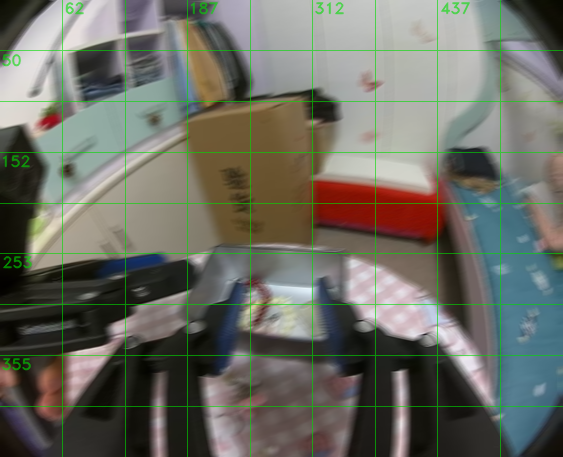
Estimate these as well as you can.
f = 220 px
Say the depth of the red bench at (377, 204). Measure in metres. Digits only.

1.089

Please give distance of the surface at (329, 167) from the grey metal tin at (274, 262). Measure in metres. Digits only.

1.090

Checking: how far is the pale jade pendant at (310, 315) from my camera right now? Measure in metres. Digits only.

0.223

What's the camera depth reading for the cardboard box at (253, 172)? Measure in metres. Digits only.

0.813

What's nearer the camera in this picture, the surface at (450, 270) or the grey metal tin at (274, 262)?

grey metal tin at (274, 262)

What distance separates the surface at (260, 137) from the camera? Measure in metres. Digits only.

0.691

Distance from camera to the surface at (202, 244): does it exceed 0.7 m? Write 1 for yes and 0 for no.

1

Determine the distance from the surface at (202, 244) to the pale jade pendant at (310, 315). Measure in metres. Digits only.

0.972

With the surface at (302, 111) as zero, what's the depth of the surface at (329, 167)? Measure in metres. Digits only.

0.380

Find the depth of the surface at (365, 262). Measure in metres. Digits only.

0.273

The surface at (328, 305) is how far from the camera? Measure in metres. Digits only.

0.095

